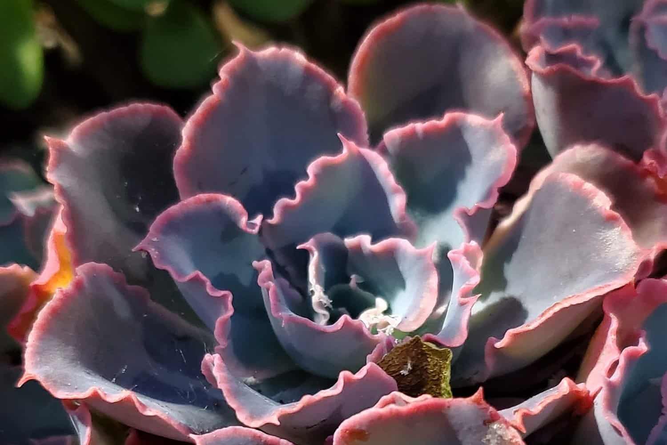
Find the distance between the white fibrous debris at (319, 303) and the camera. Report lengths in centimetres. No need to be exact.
25 centimetres

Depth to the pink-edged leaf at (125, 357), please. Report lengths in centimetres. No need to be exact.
25 centimetres

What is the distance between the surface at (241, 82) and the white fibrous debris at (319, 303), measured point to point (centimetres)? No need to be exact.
6 centimetres

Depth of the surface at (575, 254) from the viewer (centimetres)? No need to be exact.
25 centimetres

